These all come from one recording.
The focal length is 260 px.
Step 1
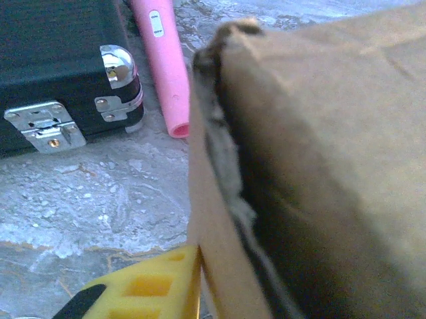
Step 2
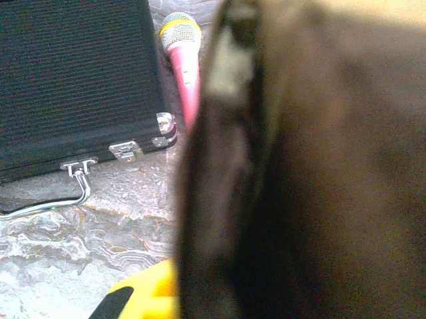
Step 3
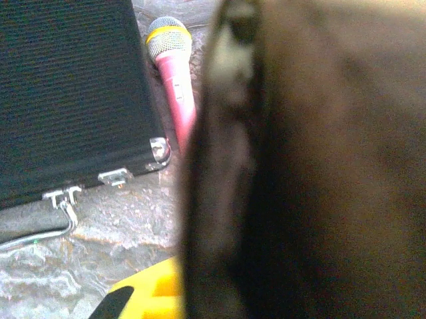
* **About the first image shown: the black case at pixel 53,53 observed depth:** 12.5 cm
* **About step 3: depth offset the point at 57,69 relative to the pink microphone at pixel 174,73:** -4.6 cm
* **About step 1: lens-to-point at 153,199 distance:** 16.3 cm
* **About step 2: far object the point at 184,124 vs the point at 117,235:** The point at 184,124
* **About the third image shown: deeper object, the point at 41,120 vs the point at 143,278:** The point at 41,120
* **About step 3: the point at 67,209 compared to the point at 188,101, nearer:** The point at 67,209
